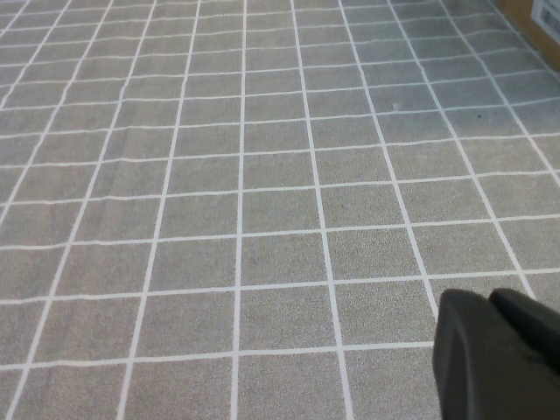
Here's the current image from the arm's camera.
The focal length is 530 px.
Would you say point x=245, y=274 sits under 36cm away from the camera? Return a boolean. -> true
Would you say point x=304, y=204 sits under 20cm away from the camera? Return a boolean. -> false
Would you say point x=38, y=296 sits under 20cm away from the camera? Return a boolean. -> false
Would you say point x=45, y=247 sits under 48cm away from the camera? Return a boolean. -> true
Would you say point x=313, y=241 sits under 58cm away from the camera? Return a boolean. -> true
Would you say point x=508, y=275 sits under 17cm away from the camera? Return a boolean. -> false
